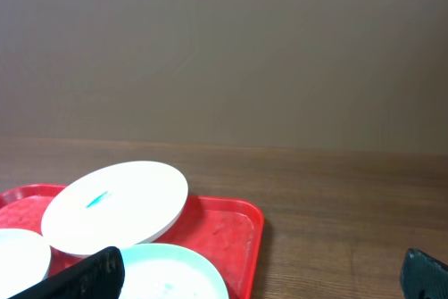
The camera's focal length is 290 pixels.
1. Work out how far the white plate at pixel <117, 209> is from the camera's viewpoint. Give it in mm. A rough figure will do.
About 413 millimeters
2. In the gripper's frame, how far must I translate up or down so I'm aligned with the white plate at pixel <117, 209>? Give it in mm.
Down by 171 millimeters
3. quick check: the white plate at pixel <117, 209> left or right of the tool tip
Left
